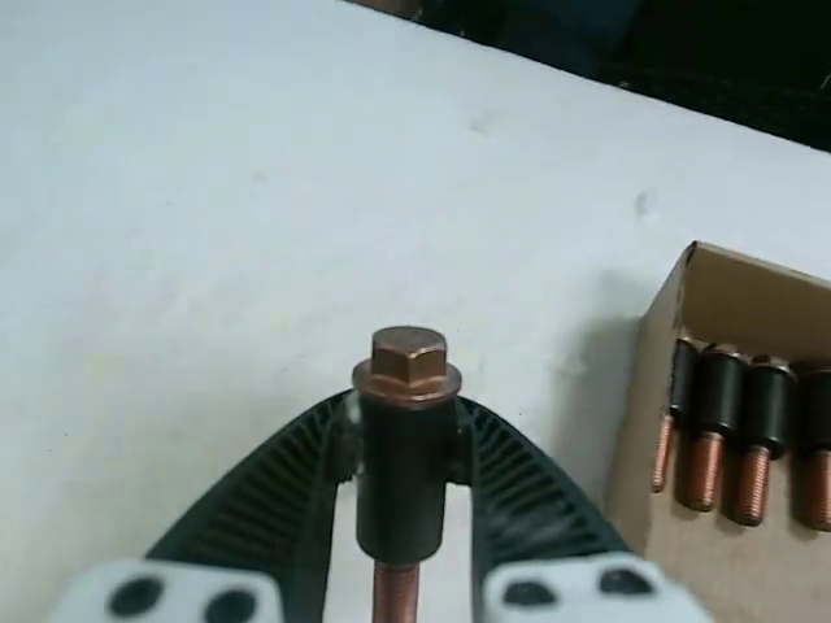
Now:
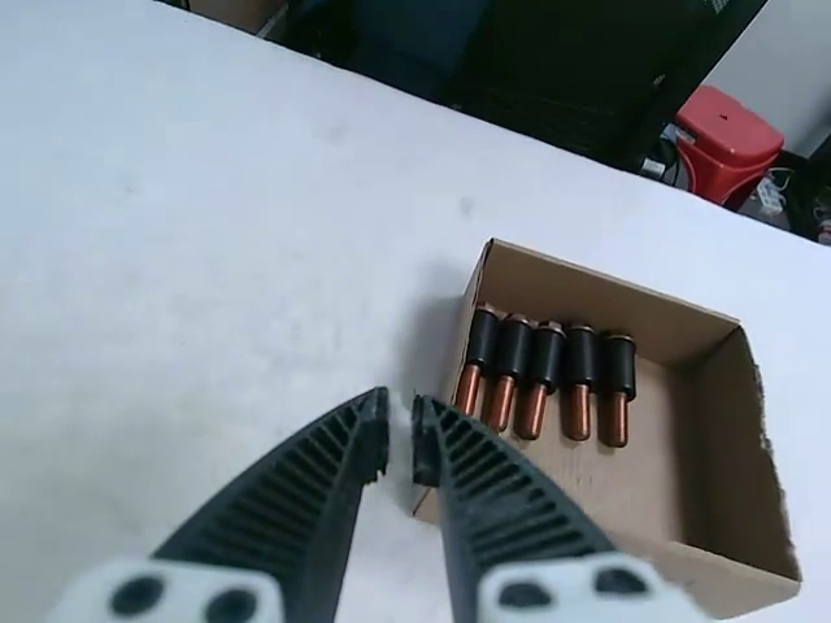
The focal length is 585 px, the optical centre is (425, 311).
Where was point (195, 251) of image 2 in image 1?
[319, 253]
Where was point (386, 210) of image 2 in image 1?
[542, 208]
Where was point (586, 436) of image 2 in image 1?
[828, 525]
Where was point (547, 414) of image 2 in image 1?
[771, 489]
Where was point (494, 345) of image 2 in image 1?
[691, 388]
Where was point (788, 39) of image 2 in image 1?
out of view
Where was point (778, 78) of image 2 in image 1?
out of view
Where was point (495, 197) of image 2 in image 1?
[681, 193]
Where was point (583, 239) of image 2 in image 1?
[805, 247]
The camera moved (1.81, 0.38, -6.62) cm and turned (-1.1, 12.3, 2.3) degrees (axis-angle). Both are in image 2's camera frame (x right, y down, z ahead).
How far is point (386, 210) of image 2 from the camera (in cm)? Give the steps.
In image 1: (542, 208)
Lens distortion: small
Without the rotation = (542, 208) rotated by (1.1, -12.3, -2.3) degrees = (411, 196)
Parallax in x = 411 - 386 = 25 px
Pixels from centre = 411 - 425 = -14 px
Depth = (focal length * move right - pixels from centre * move ahead) / parallax = (585 * 1.81 - (-14) * (-6.62)) / 25 = (1058.85 - 92.68) / 25 = 966.17 / 25 = 38.6 cm
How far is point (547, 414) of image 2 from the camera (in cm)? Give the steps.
In image 1: (771, 489)
Lens distortion: small
Without the rotation = (771, 489) rotated by (1.1, -12.3, -2.3) degrees = (623, 450)
Parallax in x = 623 - 547 = 76 px
Pixels from centre = 623 - 425 = 198 px
Depth = (focal length * move right - pixels from centre * move ahead) / parallax = (585 * 1.81 - 198 * (-6.62)) / 76 = (1058.85 - (-1310.76)) / 76 = 2369.61 / 76 = 31.2 cm
